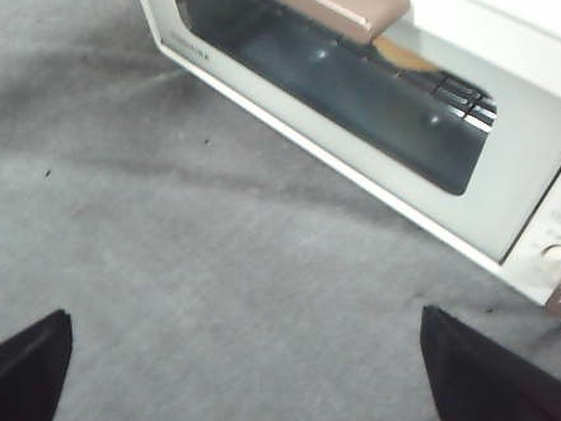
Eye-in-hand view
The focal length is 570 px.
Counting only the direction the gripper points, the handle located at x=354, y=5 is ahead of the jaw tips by 138 millimetres.
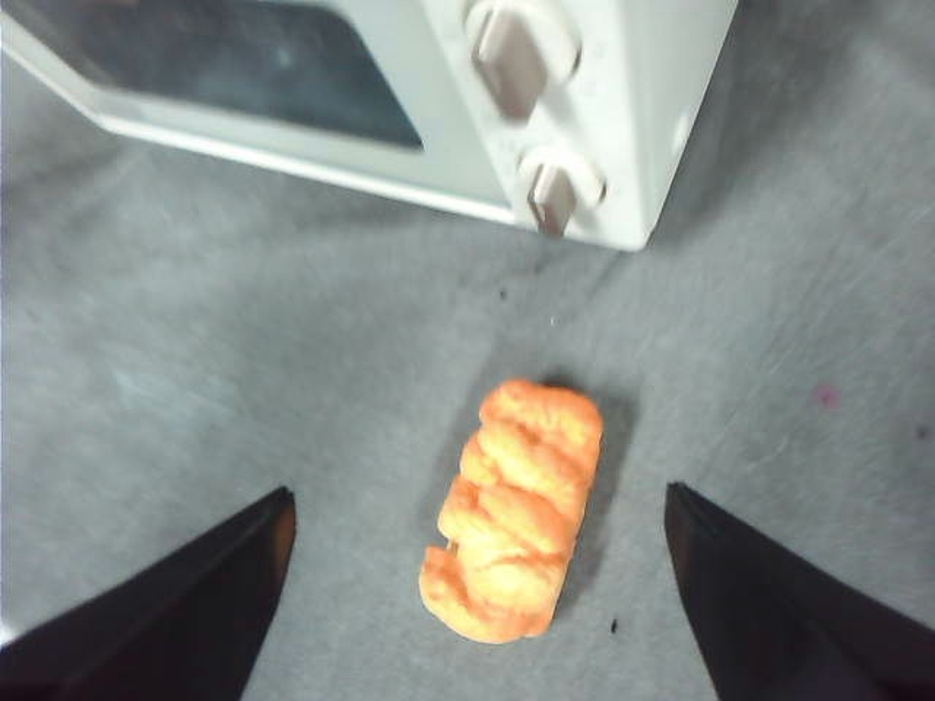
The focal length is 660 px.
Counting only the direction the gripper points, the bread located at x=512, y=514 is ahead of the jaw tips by 118 millimetres.
